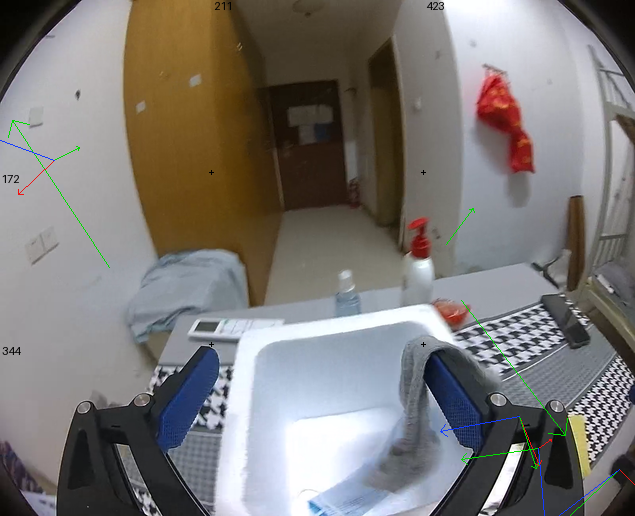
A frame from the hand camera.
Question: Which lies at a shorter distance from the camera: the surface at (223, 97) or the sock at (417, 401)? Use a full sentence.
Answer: Measured from the camera, the closer of the surface at (223, 97) and the sock at (417, 401) is the sock at (417, 401).

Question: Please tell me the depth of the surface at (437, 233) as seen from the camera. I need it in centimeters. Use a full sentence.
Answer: Seen from the camera, the surface at (437, 233) lies at a depth of 152.1 cm.

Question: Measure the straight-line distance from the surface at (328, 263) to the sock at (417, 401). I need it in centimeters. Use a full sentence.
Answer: The 3D distance between the surface at (328, 263) and the sock at (417, 401) comes to 213.8 cm.

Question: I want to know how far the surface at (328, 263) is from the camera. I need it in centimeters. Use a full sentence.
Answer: Relative to the camera, the surface at (328, 263) sits at a depth of 222.9 cm.

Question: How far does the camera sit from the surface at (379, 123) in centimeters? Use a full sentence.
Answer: Relative to the camera, the surface at (379, 123) sits at a depth of 222.9 cm.

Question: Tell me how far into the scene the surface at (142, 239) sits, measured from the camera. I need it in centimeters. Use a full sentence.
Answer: The surface at (142, 239) is at a depth of 115.4 cm.

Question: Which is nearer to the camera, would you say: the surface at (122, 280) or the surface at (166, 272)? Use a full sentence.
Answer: Depth-wise, of the surface at (122, 280) and the surface at (166, 272), the nearer is the surface at (122, 280).

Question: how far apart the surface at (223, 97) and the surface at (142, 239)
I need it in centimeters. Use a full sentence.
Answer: The estimated distance from the surface at (142, 239) to the surface at (223, 97) is 94.6 cm.

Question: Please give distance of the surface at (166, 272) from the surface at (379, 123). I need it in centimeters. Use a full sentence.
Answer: Measured point to point, the surface at (166, 272) and the surface at (379, 123) are 246.6 cm apart.

